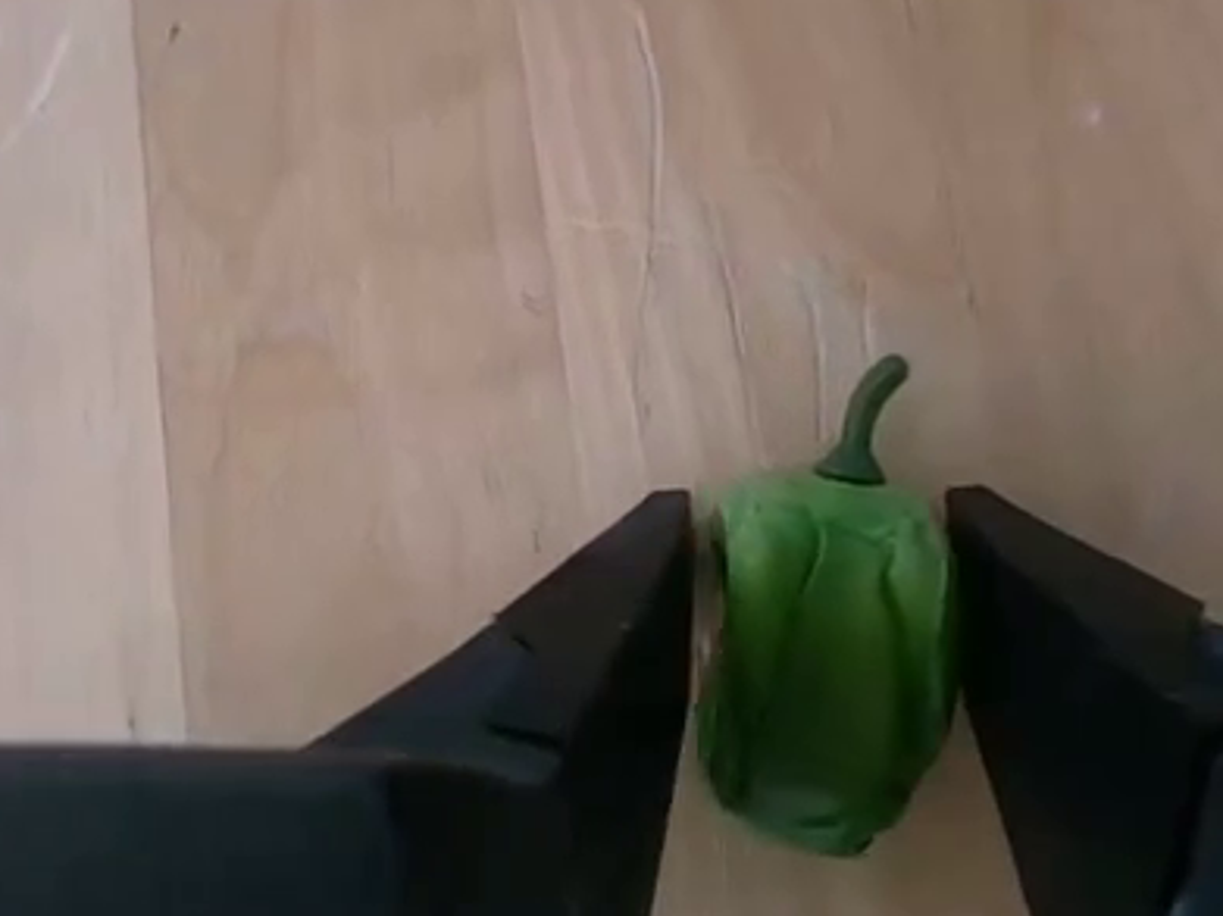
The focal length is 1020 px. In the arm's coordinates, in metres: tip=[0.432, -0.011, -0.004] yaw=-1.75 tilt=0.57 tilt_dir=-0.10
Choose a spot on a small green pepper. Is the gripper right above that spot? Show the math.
Small green pepper: pixel (824, 664)
Where the gripper would land: (825, 552)
Error right in the image ≈ -0.001 m
Error up in the image ≈ -0.010 m
Image right, in the arm's axes = (cos(yaw), sin(yaw)) = (cos(-1.75), sin(-1.75)) = (-0.178, -0.984)
Image up, in the arm's axes = (-sin(yaw), cos(yaw)) = (0.984, -0.178)
Move = error right * image right + error up * image up = -0.001 * (-0.178, -0.984) + (-0.010) * (0.984, -0.178) = (-0.010, 0.003) m
New position = tip + move = (0.432, -0.011) + (-0.010, 0.003) = (0.422, -0.008) m
Distance to move = sqrt((-0.010)^2 + 0.003^2) = 0.010 m
Lined up (within 0.02 m)? 0.010 < 0.02, so yes
